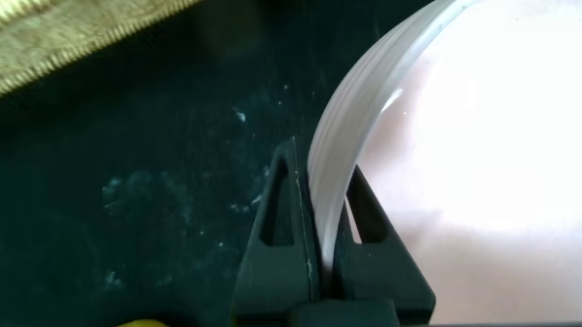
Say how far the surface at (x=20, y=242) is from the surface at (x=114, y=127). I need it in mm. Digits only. 81
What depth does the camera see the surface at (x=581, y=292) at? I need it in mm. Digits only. 130
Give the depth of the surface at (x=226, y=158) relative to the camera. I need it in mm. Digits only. 181
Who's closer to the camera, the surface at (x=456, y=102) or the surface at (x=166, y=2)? surface at (x=456, y=102)
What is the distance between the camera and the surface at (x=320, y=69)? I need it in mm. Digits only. 184
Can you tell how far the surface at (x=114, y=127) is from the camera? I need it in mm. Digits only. 167
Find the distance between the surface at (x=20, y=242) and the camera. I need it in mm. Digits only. 167
